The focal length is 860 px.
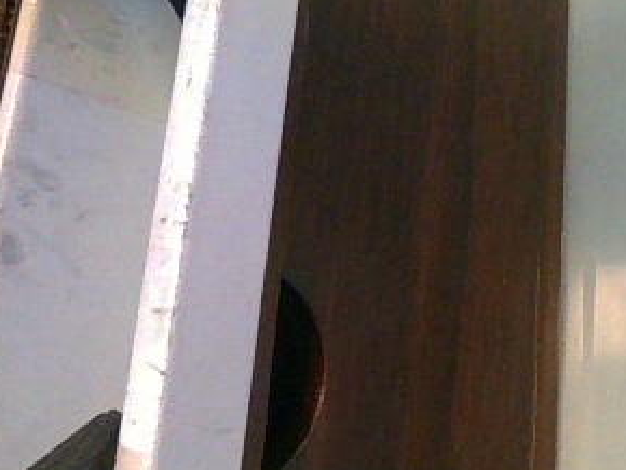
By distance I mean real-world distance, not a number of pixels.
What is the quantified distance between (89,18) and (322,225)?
57 millimetres

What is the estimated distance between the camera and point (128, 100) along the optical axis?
0.422 feet

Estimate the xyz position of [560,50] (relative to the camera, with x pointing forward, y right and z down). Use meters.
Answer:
(0.243, 0.071, -0.053)

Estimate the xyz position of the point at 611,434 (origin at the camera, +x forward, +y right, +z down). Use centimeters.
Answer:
(23.0, 8.3, 5.5)

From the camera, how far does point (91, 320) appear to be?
12.0 centimetres

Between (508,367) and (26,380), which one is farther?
(508,367)

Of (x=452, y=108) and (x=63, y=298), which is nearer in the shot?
(x=63, y=298)

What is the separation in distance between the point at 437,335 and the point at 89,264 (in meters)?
0.088

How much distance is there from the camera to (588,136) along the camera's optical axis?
258 millimetres

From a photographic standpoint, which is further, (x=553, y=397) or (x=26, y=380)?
(x=553, y=397)

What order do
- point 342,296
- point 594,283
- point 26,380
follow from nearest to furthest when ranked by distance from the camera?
point 26,380 < point 342,296 < point 594,283

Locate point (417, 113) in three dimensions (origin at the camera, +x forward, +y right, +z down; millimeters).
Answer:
(188, 23, -27)

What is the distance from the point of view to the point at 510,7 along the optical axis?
0.734ft

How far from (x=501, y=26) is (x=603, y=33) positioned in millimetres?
61

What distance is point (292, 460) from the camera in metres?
0.150

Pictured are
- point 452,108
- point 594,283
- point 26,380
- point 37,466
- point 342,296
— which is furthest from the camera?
point 594,283

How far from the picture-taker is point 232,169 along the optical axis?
0.104 metres

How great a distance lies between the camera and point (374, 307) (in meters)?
0.171

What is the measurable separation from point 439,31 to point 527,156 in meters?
0.045

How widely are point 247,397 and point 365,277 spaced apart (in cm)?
7.1

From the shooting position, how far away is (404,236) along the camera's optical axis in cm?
18.1

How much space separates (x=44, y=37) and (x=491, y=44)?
12.5cm

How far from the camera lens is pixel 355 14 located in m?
0.176
